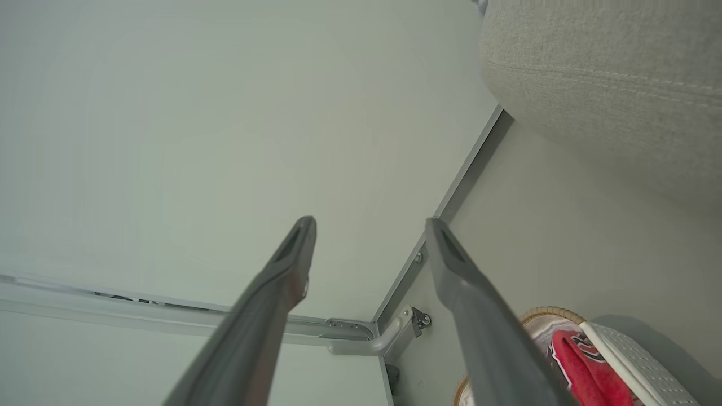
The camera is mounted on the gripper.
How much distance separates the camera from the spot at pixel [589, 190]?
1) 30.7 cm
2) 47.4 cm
2
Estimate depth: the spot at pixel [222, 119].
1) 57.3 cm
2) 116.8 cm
1
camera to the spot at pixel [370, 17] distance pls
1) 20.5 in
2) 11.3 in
1
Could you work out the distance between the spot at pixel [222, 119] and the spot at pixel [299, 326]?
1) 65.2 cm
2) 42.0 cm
1
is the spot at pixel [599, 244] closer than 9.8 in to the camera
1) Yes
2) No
2
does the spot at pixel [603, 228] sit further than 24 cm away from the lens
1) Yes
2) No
1
